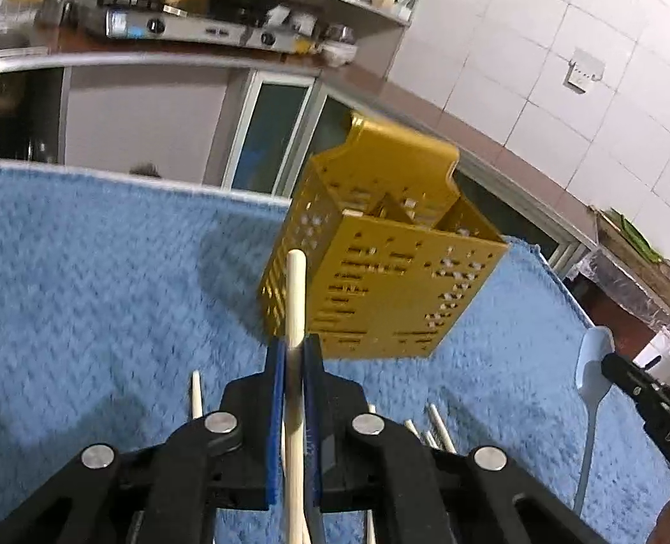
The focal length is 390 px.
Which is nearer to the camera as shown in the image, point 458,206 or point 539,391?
point 458,206

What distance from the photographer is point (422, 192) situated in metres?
0.318

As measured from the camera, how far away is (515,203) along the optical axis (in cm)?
106.0

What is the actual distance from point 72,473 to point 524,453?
35.8 cm

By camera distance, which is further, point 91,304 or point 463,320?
point 463,320

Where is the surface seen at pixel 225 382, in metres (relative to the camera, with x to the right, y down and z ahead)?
(-0.072, 0.075, 0.250)

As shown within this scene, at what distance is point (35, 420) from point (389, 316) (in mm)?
248

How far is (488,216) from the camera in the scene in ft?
3.856

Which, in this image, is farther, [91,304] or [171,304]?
[171,304]

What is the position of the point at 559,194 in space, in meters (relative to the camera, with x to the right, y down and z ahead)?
(0.844, -0.273, 1.279)

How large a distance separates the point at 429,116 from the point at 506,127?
455 millimetres

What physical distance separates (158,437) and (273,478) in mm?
172

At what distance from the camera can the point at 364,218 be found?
219mm

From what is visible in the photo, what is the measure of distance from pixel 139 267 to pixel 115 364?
0.095 m

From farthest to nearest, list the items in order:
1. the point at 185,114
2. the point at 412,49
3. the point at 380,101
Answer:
the point at 412,49
the point at 380,101
the point at 185,114

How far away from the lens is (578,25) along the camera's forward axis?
1.151 meters

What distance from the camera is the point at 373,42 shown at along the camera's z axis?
5.621 feet

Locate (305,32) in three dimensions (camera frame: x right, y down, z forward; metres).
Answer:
(-0.115, -1.109, 1.587)

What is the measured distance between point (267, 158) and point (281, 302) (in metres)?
1.264

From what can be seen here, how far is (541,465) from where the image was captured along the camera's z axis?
0.298 m

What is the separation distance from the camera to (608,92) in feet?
3.888

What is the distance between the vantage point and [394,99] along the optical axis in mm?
1314

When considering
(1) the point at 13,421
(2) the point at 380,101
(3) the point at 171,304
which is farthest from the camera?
(2) the point at 380,101
